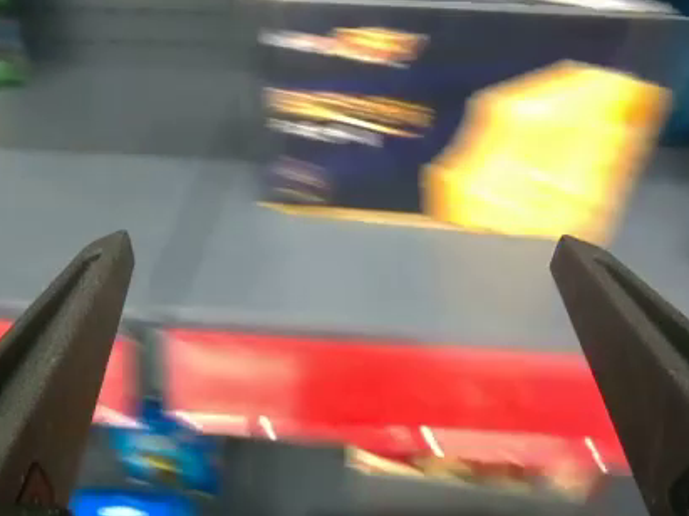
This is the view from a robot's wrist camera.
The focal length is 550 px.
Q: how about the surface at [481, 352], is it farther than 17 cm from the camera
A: Yes.
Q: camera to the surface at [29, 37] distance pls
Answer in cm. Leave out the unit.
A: 41.8
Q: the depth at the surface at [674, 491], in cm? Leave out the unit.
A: 8.4
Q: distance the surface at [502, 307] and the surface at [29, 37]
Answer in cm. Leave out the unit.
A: 41.5
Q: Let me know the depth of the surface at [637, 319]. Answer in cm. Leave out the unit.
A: 9.8
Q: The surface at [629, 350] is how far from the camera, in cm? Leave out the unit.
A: 9.7
